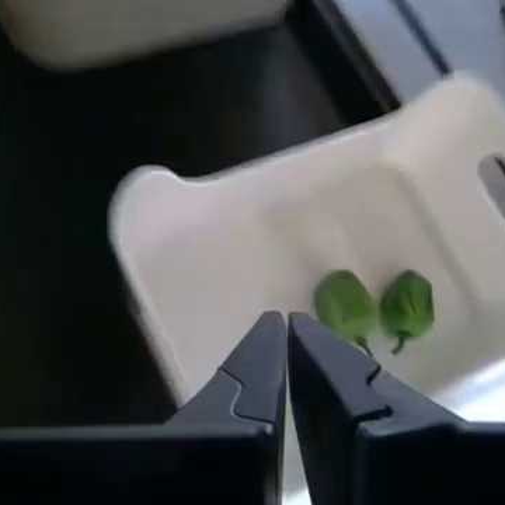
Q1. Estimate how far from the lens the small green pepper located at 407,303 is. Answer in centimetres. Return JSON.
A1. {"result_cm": 23.0}

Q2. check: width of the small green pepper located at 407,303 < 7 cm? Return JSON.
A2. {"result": true}

